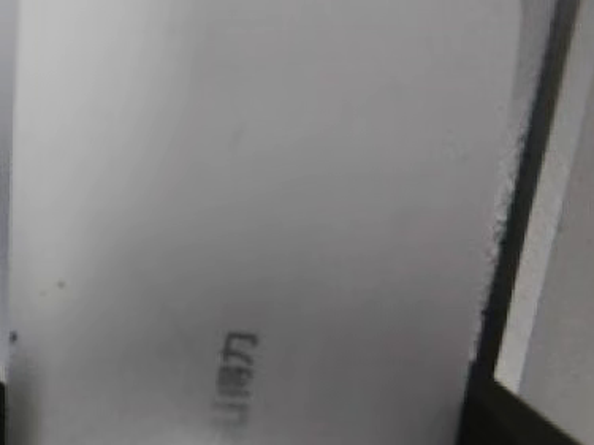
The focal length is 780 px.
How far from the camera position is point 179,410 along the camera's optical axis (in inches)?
3.97

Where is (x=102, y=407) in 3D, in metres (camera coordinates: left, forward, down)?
(0.026, 0.100, 0.025)

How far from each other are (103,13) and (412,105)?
0.04 m

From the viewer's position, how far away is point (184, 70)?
0.10 meters

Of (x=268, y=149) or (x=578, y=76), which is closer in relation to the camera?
(x=268, y=149)

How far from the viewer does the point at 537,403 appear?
0.15m

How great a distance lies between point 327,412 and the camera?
103 millimetres

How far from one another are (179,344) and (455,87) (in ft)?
0.16

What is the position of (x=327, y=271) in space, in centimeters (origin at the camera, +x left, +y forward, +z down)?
(-0.4, 10.0, 0.6)

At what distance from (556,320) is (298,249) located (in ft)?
0.23

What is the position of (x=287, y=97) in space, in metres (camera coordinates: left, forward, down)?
(0.001, 0.098, -0.016)

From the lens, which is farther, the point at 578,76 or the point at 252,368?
the point at 578,76

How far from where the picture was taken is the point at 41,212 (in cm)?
9.7

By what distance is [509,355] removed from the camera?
0.14 metres

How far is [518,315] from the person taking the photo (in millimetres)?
139

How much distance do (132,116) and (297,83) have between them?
0.02 m

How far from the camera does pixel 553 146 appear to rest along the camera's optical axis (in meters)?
0.14

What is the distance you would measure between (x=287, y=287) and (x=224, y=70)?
0.093 ft

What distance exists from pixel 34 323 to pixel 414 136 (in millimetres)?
55

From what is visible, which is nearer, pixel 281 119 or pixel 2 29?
pixel 281 119

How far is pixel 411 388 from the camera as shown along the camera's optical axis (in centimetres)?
10.4
